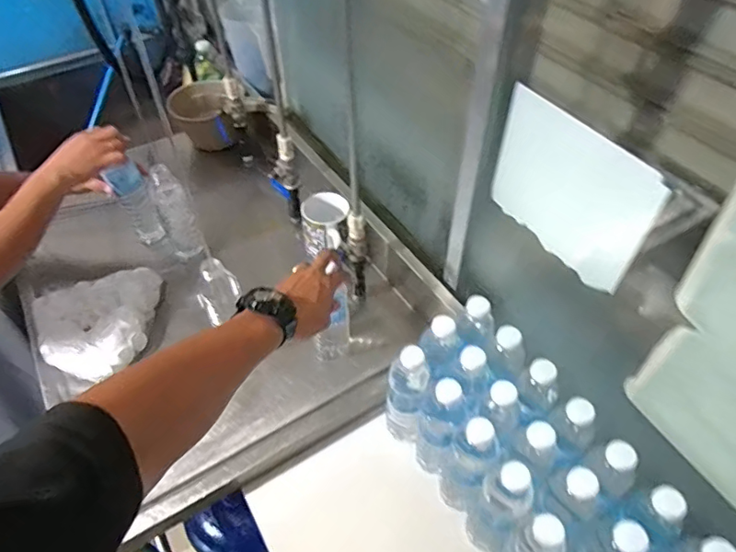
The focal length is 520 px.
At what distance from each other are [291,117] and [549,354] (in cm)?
84.8

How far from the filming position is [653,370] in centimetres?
56.7

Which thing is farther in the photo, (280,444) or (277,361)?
(277,361)

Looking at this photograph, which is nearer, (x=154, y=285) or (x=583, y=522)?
(x=583, y=522)

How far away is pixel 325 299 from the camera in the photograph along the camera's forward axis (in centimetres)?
65.2

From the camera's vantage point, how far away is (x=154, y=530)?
2.258ft

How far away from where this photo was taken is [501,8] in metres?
0.535

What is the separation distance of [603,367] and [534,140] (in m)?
0.326

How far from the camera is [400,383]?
0.708m

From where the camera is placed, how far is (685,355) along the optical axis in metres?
0.521

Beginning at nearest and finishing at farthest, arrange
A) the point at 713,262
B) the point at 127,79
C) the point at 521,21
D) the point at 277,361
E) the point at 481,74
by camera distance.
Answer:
the point at 713,262
the point at 521,21
the point at 481,74
the point at 277,361
the point at 127,79

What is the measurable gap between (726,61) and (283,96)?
897mm

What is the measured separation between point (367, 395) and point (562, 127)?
0.496 m

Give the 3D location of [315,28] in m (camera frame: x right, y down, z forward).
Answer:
(-0.119, -0.553, 1.169)

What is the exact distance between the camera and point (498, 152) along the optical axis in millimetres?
646

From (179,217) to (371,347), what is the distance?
1.359 ft

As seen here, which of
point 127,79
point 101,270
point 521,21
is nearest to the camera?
point 521,21

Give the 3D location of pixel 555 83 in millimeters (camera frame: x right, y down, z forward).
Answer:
(291, -300, 815)

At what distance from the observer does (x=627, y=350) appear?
69.4cm

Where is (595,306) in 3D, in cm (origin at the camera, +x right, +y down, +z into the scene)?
(31.1, 4.2, 71.3)

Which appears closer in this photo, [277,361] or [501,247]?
[501,247]

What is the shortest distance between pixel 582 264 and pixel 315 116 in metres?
0.850

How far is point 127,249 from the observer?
1028mm
